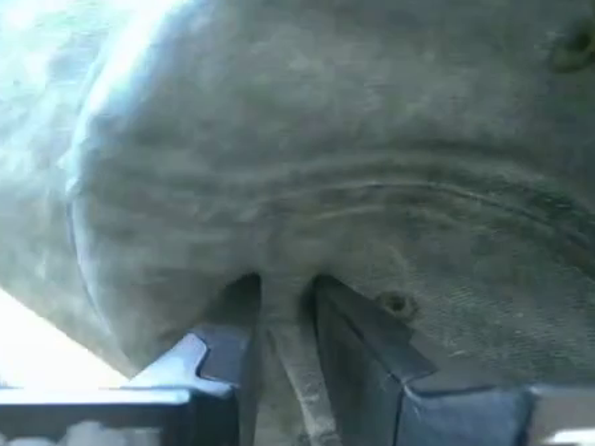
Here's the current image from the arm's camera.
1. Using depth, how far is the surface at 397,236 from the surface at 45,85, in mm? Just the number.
110
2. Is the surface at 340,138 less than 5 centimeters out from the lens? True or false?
false
